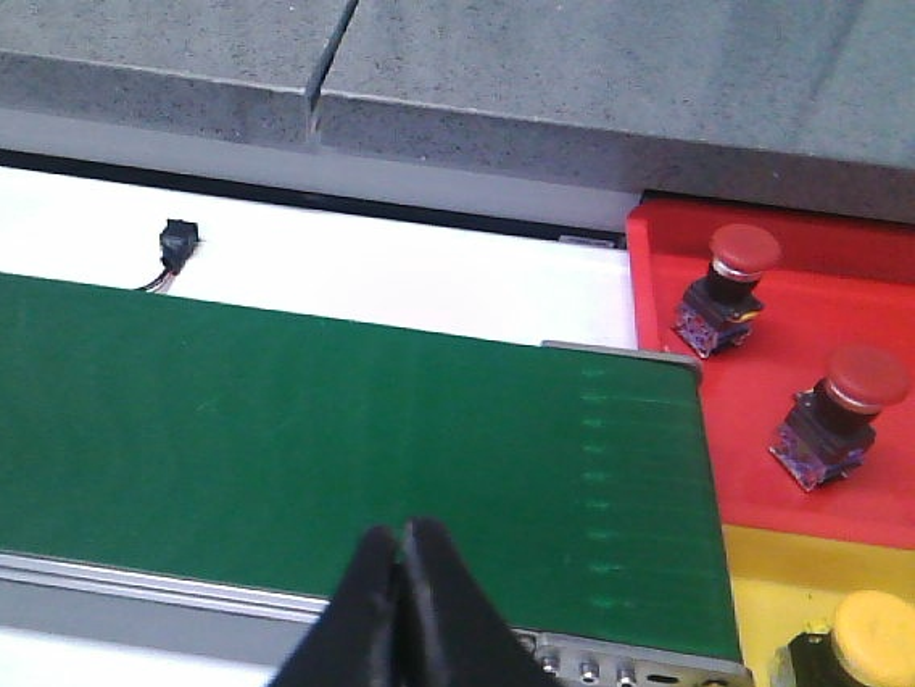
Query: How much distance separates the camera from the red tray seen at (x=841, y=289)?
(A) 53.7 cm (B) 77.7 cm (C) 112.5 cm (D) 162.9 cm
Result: (A) 53.7 cm
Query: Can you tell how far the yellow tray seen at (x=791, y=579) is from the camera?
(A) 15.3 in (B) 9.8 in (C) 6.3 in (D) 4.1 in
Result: (A) 15.3 in
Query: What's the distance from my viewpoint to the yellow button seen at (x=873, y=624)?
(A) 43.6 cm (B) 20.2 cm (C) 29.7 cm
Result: (C) 29.7 cm
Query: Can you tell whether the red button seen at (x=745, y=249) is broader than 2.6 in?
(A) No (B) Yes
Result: (A) No
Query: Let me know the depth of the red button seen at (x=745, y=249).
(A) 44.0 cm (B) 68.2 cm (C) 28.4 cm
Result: (A) 44.0 cm
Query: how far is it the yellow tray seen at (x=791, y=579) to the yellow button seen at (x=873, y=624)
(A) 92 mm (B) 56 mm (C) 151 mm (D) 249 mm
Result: (A) 92 mm
